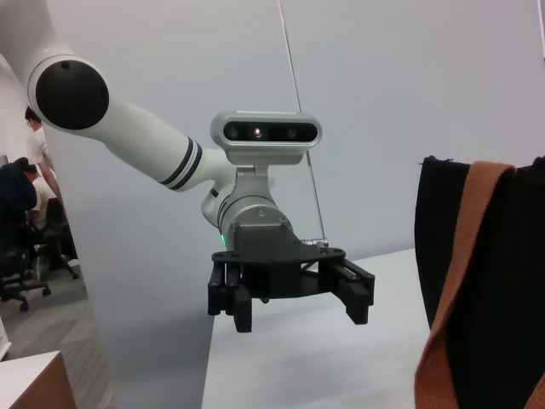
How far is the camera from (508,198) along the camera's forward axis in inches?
11.21

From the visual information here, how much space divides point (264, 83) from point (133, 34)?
21.1cm

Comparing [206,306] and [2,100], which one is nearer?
[206,306]

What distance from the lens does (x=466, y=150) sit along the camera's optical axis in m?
0.86

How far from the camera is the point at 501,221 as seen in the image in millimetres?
290

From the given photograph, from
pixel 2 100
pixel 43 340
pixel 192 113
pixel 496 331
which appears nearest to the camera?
pixel 496 331

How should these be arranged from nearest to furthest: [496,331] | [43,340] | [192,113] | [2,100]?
1. [496,331]
2. [192,113]
3. [43,340]
4. [2,100]

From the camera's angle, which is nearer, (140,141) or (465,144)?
(140,141)

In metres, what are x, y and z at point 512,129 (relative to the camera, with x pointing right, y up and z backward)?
(0.387, 0.127, -0.862)

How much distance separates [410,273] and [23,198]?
4.21 meters

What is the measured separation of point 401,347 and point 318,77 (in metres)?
0.46

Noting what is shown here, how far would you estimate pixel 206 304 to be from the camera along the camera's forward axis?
0.86 metres

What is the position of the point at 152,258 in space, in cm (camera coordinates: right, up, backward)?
(-20.5, -8.6, -83.8)

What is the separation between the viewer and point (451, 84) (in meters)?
0.84

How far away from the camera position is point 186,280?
2.780 ft

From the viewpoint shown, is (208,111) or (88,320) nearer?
(208,111)

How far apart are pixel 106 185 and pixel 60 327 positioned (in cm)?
307.4

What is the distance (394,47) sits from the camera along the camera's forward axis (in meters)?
0.82

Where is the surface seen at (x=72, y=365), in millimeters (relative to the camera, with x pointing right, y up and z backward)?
(-1105, -862, -2799)

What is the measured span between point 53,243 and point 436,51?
4920mm

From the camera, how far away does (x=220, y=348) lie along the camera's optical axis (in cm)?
59.7

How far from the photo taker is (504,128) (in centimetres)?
86.1

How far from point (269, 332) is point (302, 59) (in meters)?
0.43
